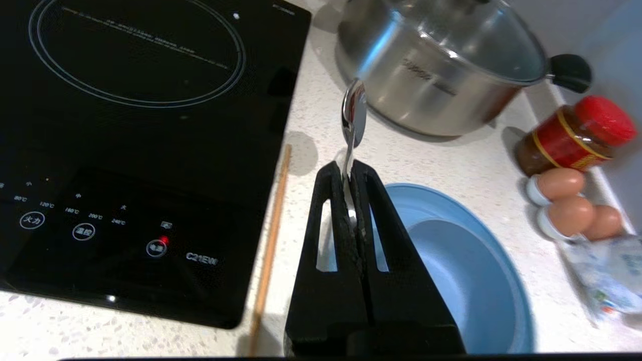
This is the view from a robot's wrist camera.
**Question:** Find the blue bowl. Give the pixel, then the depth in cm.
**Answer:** (451, 271), 30.0 cm

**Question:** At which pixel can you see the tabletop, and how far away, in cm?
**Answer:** (467, 160), 43.1 cm

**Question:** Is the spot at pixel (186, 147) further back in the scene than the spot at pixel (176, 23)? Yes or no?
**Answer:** no

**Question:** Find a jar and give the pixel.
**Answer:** (572, 135)

